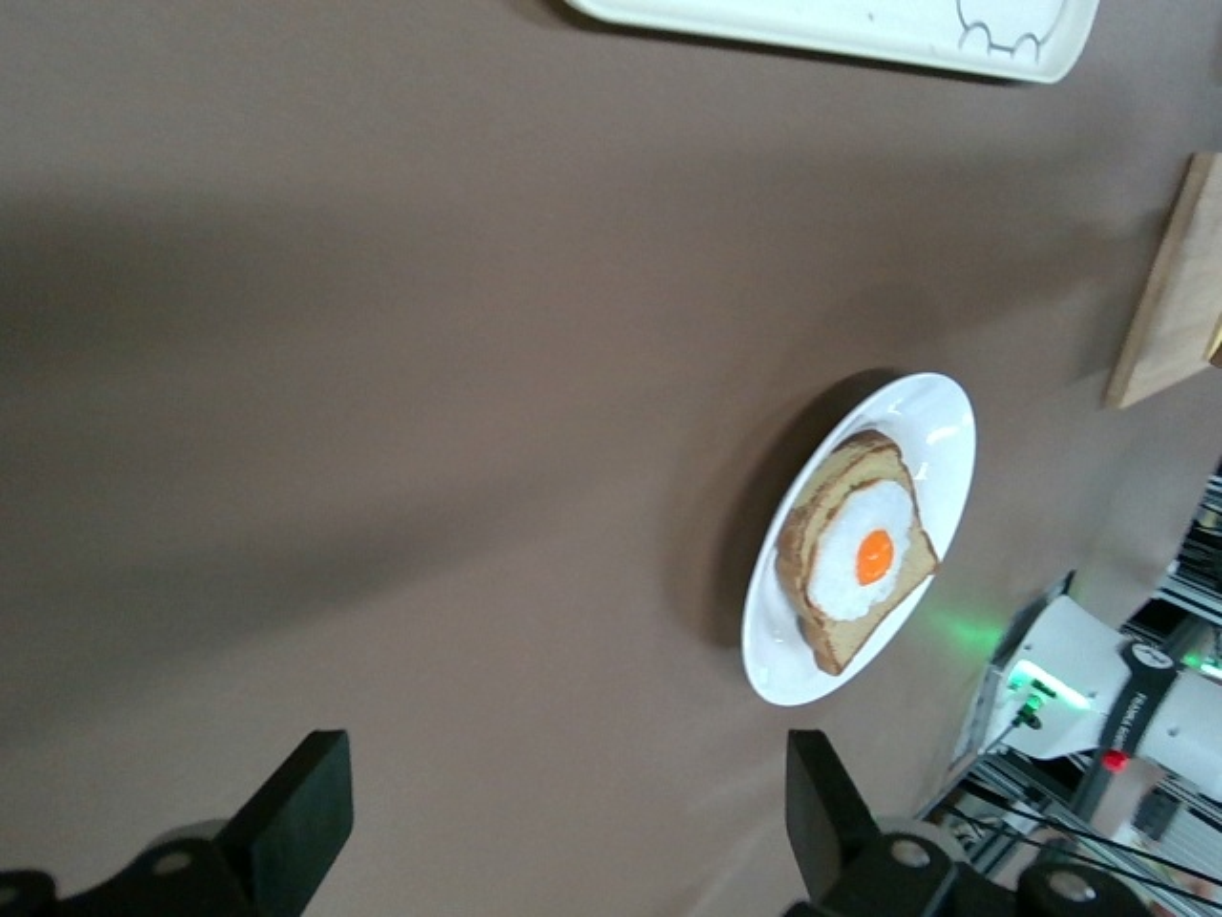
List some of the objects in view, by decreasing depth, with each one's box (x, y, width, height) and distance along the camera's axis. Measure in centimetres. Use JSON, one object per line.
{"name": "wooden board", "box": [1106, 153, 116, 254], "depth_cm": 75.0}
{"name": "white oval plate", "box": [743, 373, 233, 334], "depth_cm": 45.2}
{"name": "fried egg", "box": [806, 480, 109, 141], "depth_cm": 43.6}
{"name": "bread slice", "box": [775, 430, 164, 244], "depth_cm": 42.5}

